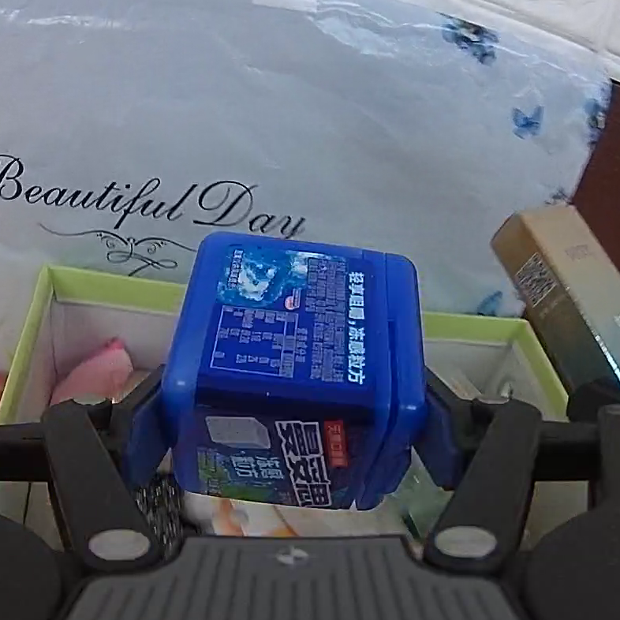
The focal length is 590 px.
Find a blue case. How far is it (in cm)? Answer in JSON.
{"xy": [292, 396], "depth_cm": 11.3}
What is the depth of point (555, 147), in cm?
30.0
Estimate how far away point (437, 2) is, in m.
0.28
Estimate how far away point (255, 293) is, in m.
0.13
